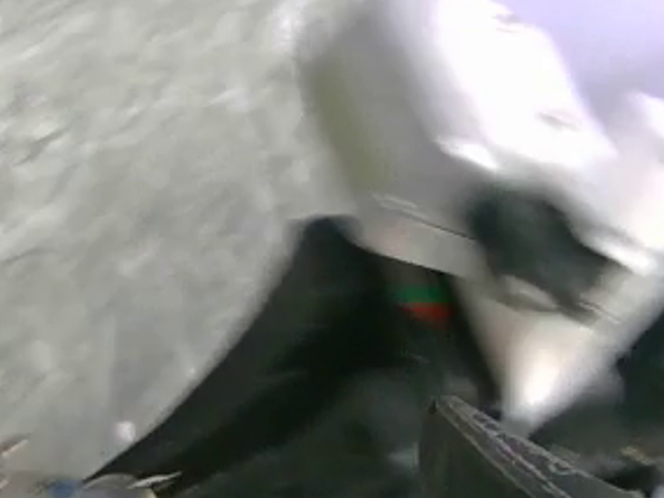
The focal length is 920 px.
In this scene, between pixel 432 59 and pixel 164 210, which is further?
pixel 164 210

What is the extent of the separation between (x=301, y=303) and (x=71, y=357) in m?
0.222

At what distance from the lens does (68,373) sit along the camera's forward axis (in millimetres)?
386

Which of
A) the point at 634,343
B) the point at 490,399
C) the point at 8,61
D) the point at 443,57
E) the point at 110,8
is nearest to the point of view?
the point at 443,57

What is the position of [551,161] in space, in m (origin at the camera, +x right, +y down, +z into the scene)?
(0.030, -0.012, 0.134)

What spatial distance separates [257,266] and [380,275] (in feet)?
1.004

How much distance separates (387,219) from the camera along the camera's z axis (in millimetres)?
142

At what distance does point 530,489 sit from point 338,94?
7.3 centimetres

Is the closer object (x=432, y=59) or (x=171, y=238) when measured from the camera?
(x=432, y=59)

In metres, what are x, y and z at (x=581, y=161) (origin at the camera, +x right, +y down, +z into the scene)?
(0.035, -0.012, 0.138)

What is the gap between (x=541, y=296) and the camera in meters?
0.148

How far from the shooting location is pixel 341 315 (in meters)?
0.195

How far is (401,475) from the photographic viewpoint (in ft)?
0.606

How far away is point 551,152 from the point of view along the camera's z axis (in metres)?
0.135

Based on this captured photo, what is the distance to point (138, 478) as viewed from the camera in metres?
0.229

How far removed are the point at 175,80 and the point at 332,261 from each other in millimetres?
337

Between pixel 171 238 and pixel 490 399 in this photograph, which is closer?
pixel 490 399

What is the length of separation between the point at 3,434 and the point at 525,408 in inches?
9.68

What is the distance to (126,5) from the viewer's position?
0.500 m

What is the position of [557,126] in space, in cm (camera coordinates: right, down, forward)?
(3.3, -1.8, 14.1)

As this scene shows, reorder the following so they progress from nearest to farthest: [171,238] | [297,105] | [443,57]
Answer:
[443,57] < [171,238] < [297,105]

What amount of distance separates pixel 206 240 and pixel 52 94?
0.107m

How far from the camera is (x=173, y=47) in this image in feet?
1.687
